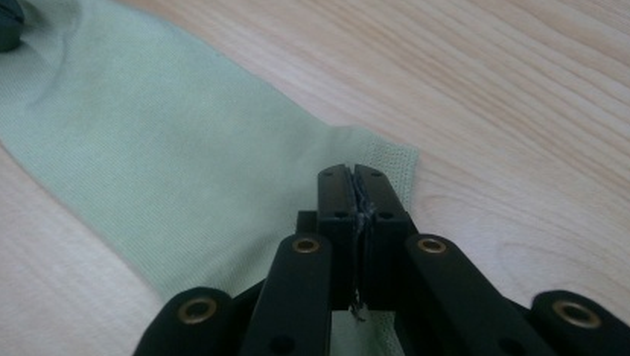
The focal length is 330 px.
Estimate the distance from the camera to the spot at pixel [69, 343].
3.8 in.
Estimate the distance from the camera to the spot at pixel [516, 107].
5.4 in.
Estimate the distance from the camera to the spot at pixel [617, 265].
4.6 in.
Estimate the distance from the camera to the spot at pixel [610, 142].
5.3 in.
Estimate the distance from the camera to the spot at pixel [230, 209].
3.8 in.
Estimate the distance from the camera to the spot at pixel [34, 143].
3.9 in.
